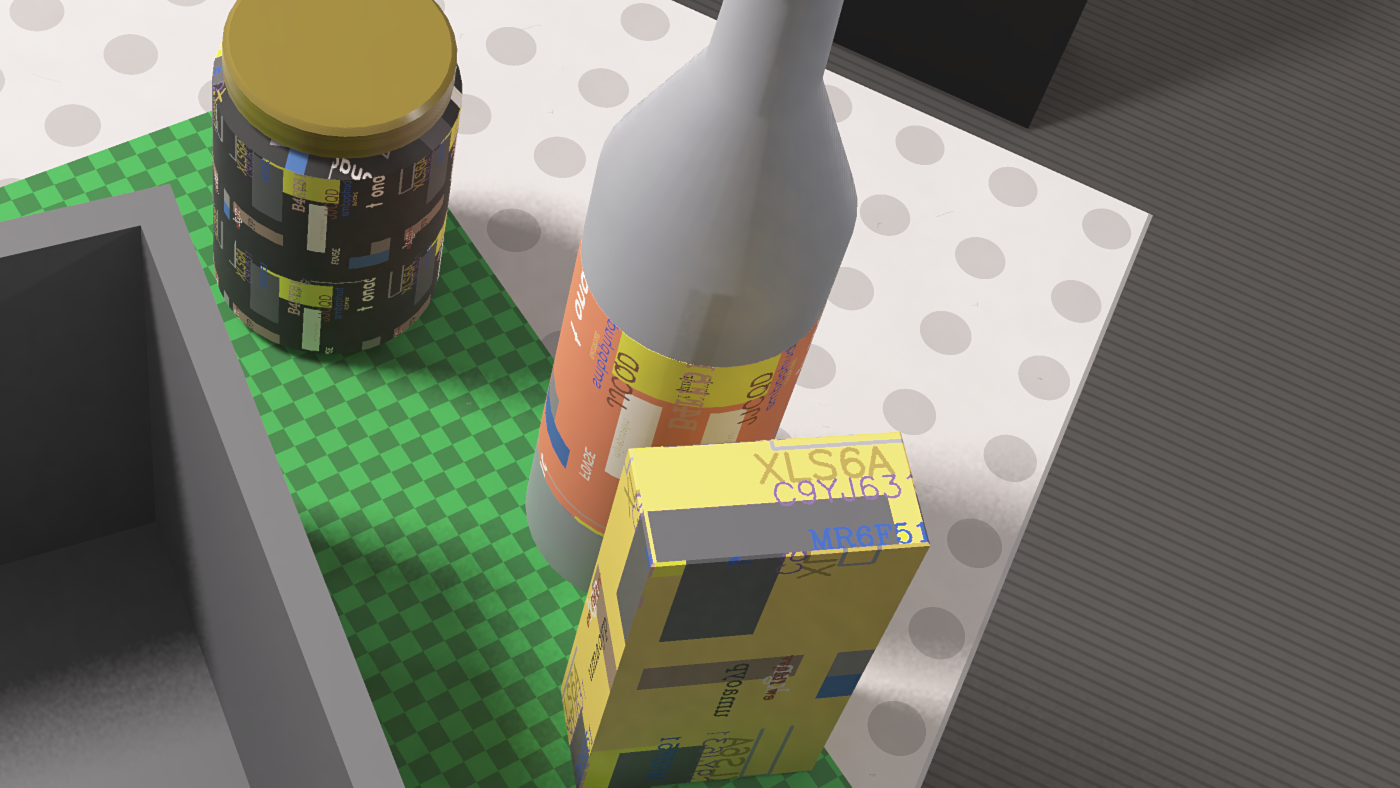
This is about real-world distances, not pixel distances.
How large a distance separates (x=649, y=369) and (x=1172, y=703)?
122.0 centimetres

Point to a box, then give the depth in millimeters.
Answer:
[737, 605], 645 millimeters

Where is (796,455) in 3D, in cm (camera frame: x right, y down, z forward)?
(2.7, 1.7, 64.2)

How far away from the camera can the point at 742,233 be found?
62.2cm

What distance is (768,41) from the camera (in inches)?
22.83

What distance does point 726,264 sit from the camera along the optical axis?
0.63 metres

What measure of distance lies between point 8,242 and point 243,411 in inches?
3.26

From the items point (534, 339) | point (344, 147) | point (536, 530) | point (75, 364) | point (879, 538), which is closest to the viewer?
point (879, 538)

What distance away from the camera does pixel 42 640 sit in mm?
738

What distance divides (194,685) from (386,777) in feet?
0.67

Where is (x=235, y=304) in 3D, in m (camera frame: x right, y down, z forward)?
(-0.165, -0.032, 0.810)

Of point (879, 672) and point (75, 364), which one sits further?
point (879, 672)

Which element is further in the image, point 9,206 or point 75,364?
point 9,206

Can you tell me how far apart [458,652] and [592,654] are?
0.08 meters

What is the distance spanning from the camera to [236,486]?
59.6cm

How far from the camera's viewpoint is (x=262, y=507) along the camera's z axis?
0.59m

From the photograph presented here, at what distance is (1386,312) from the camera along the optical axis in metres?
2.06

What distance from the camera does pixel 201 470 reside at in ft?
2.11
